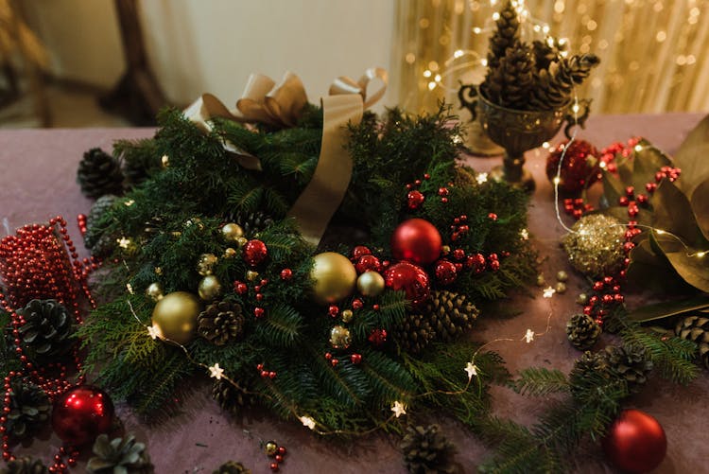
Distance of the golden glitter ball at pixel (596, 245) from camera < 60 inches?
yes
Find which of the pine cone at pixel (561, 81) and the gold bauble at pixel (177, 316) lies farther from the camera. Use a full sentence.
Of the pine cone at pixel (561, 81) and the gold bauble at pixel (177, 316), the camera is farther from the pine cone.
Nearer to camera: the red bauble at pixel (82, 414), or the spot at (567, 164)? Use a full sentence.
The nearer to the camera, of the red bauble at pixel (82, 414) and the spot at (567, 164), is the red bauble at pixel (82, 414).
